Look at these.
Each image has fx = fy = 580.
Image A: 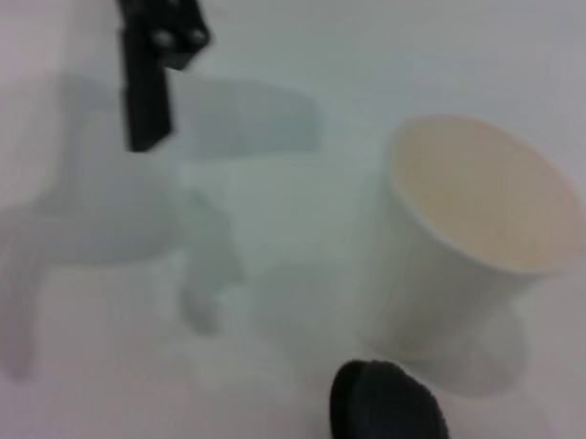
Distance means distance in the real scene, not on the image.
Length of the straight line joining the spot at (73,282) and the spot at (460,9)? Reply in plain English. Estimated: 40.3 centimeters.
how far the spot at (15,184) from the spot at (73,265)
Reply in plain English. Best guess: 5.2 centimeters.
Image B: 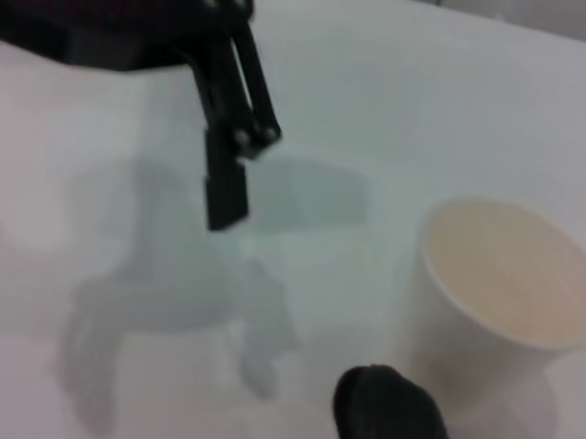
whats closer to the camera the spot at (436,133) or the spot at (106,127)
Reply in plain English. Closer: the spot at (106,127)
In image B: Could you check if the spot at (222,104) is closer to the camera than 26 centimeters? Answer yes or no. yes
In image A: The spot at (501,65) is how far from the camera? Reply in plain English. 45.8 centimeters.
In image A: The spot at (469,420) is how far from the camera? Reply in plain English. The camera is 25.4 centimeters from the spot at (469,420).
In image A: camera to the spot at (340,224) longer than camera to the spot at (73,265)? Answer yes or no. yes
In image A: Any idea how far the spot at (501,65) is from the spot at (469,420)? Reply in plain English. Looks like 30.4 centimeters.
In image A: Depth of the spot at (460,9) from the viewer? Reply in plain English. I'd estimate 50.1 centimeters.
